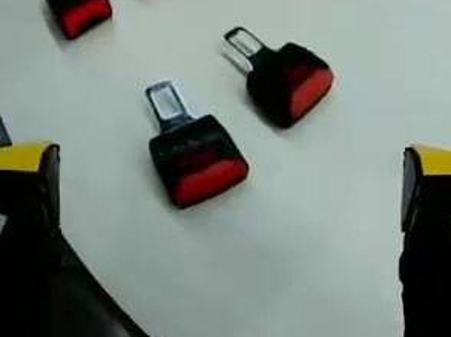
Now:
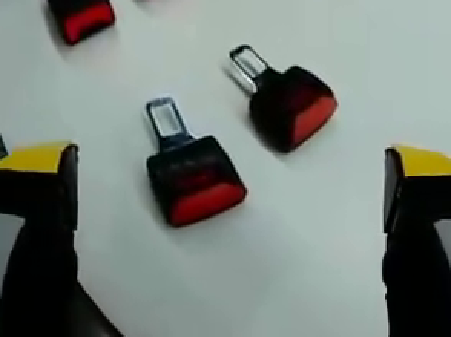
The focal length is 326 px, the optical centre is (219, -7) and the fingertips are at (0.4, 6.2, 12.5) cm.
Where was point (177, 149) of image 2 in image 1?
[178, 130]
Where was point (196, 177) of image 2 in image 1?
[199, 156]
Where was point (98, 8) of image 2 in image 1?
[96, 2]
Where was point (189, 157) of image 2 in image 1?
[190, 137]
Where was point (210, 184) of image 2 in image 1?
[213, 162]
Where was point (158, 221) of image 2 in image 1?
[163, 202]
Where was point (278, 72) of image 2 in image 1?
[273, 50]
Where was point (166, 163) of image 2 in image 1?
[168, 144]
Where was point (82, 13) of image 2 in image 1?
[79, 8]
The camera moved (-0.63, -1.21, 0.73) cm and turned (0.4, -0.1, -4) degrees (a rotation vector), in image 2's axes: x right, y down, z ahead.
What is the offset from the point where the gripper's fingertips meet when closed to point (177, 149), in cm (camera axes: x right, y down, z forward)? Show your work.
Match in image 1: (178, 130)
Lens distortion: too large to triangulate
Depth ~ 18.9 cm
Right of the camera ~ -2.7 cm
Down from the camera ~ 9.9 cm
From the fingertips = (right, down, depth) - fingertips = (-2.7, 9.9, 18.9) - (0.4, 6.2, 12.5) = (-3.1, 3.7, 6.4) cm
Between the fingers? no
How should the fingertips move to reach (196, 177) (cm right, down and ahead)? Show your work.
Match in image 1: (199, 156)
Lens distortion: too large to triangulate
Depth ~ 17.2 cm
Right of the camera ~ -1.3 cm
Down from the camera ~ 11.0 cm
From the fingertips = (right, down, depth) - fingertips = (-1.3, 11.0, 17.2) - (0.4, 6.2, 12.5) = (-1.7, 4.8, 4.7) cm
Between the fingers? no
